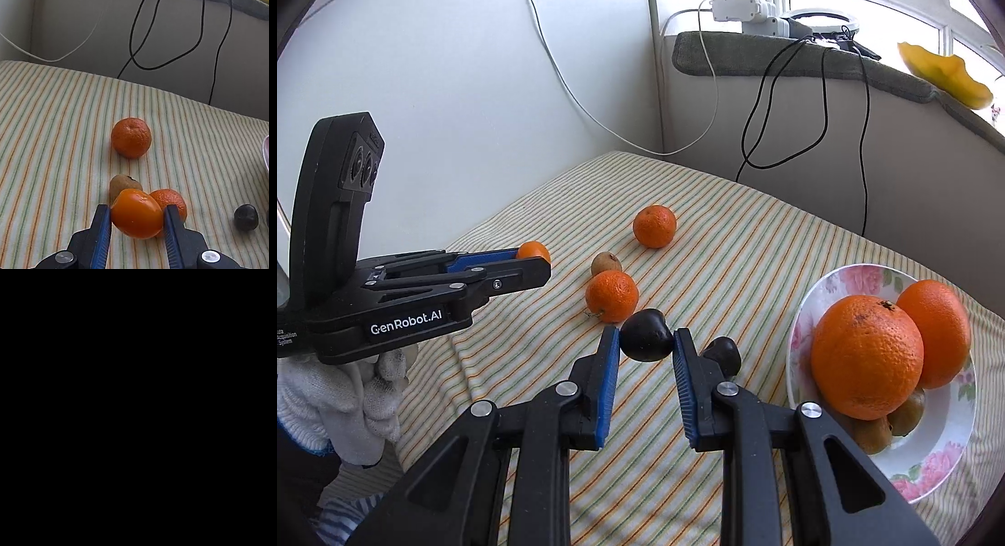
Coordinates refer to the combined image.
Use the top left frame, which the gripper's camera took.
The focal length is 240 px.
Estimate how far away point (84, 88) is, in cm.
29.8
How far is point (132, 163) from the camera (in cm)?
23.0
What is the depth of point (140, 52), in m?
0.43
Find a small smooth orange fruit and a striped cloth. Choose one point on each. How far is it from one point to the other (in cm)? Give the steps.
Small smooth orange fruit: pixel (137, 220), depth ≈ 11.1 cm
Striped cloth: pixel (6, 163), depth ≈ 18.6 cm
Offset in the image plane ≈ 11.6 cm
Depth offset = 18.6 - 11.1 = 7.5 cm
Total distance = √(offset in the image plane² + depth offset²) = √(11.6² + 7.5²) = 13.8 cm
